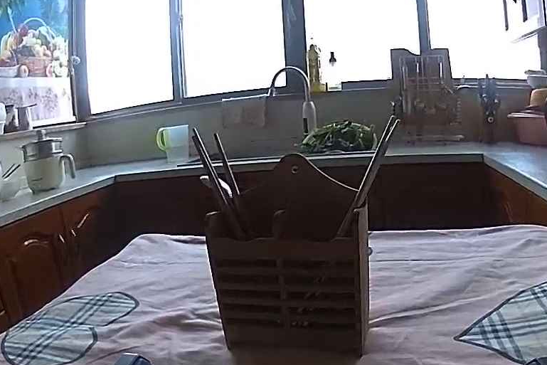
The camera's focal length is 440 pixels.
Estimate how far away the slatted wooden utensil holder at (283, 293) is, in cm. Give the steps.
Physical size: about 14.7 cm
Opposite edges: (215, 287), (368, 281)
Size in the image = sqrt((368 - 215)^2 + (287 - 281)^2) = 153 px
Depth = focal length * physical size / size in the image = 440 * 14.7 / 153 = 42.3 cm
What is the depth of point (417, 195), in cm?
149.9
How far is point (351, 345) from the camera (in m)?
0.406
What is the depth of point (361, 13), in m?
2.039
